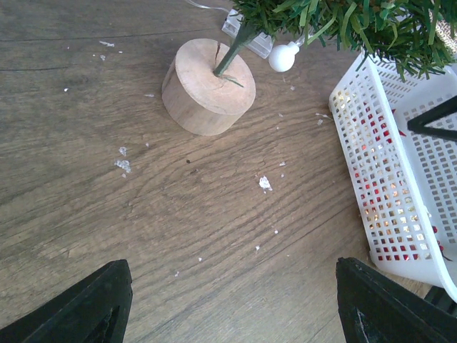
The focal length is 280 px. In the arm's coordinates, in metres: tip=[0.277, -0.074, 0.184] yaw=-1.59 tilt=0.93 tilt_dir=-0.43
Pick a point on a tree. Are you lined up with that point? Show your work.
Tree: at (393, 30)
Going straight down, the gripper lands at: (139, 284)
Error right in the image ≈ 0.101 m
Error up in the image ≈ 0.143 m
Image right, in the arm's axes = (cos(yaw), sin(yaw)) = (cos(-1.59), sin(-1.59)) = (-0.019, -1.000)
Image up, in the arm's axes = (-sin(yaw), cos(yaw)) = (1.000, -0.019)
Move = error right × image right + error up × image up = 0.101 × (-0.019, -1.000) + 0.143 × (1.000, -0.019) = (0.141, -0.104) m
New position = tip + move = (0.277, -0.074) + (0.141, -0.104) = (0.418, -0.178) m
Distance to move = √(0.141² + (-0.104)²) = 0.175 m
Lined up (within 0.02 m)? 0.175 ≥ 0.02, so no
